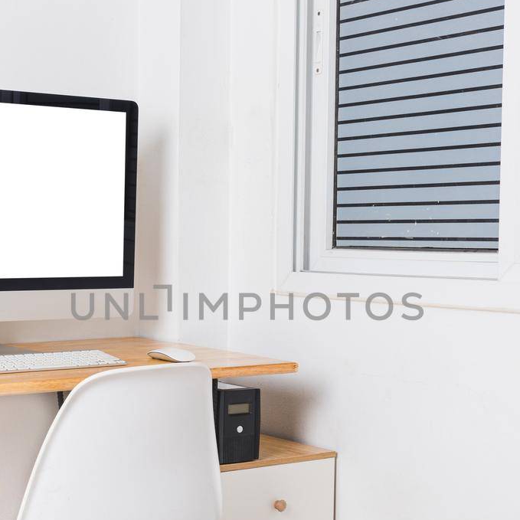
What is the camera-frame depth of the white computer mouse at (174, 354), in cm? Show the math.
Opposite edges: (147, 355), (194, 355)
Real size across the view ~ 9.5 cm
Size in pixels = 194 - 147 = 47 px
Focal length ~ 960 px
Distance from the camera = focal length * real size / size in pixels = 960 * 9.5 / 47 = 194.0 cm
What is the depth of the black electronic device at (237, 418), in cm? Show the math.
Opposite edges: (236, 384), (236, 464)
Real size across the view ~ 16.5 cm
Size in pixels = 464 - 384 = 80 px
Distance from the camera = focal length * real size / size in pixels = 960 * 16.5 / 80 = 198.0 cm
